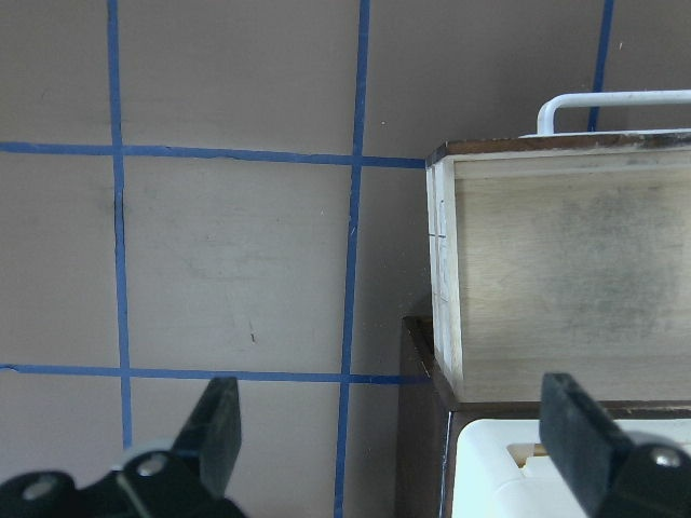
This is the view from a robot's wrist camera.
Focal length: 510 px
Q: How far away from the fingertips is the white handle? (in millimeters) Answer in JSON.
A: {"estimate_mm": 348}
